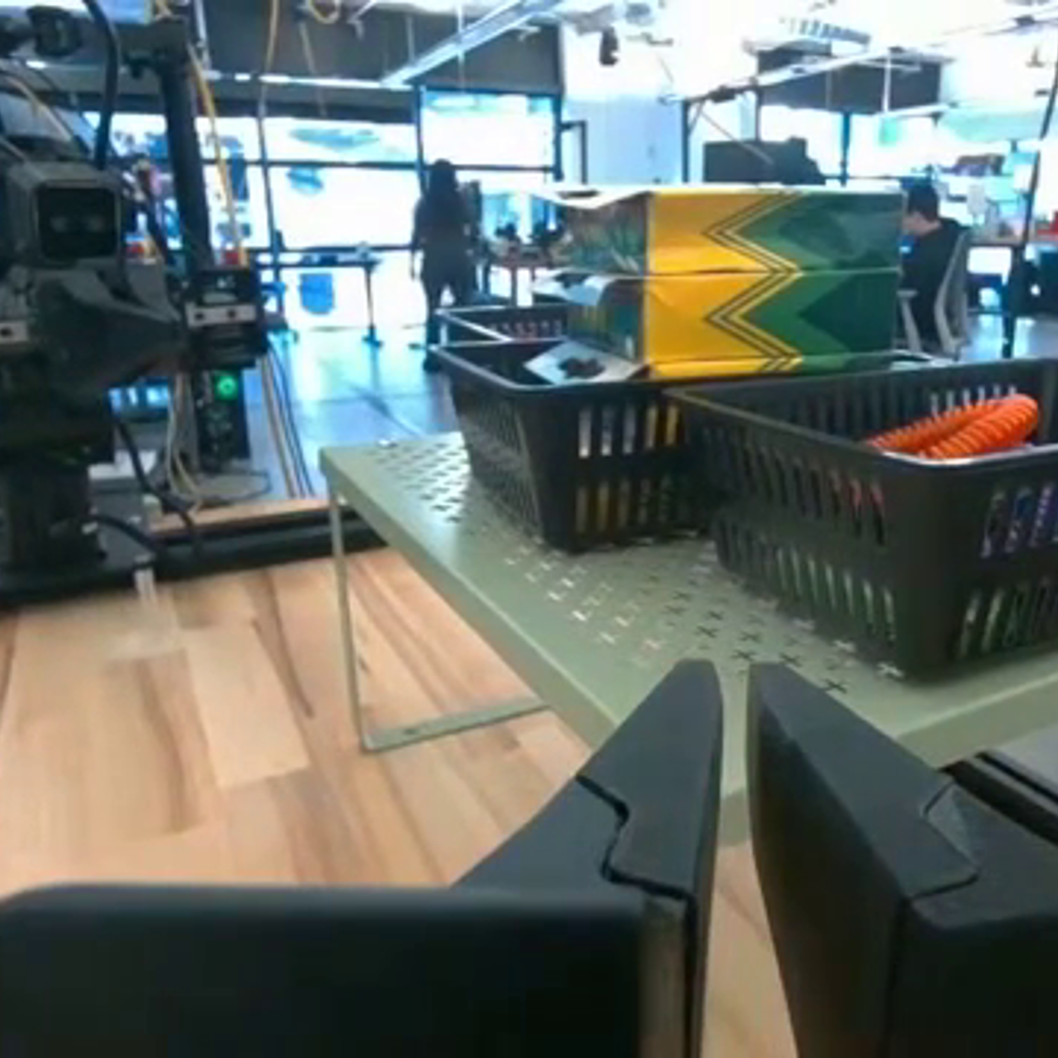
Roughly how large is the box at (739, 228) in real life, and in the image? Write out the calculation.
True size ~ 11.1 cm
Opposite edges: (569, 233), (898, 225)
Size in pixels = sqrt((898 - 569)**2 + (233 - 225)**2) = 329 px
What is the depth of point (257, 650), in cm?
57.8
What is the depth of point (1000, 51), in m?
4.029
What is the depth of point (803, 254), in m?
0.310
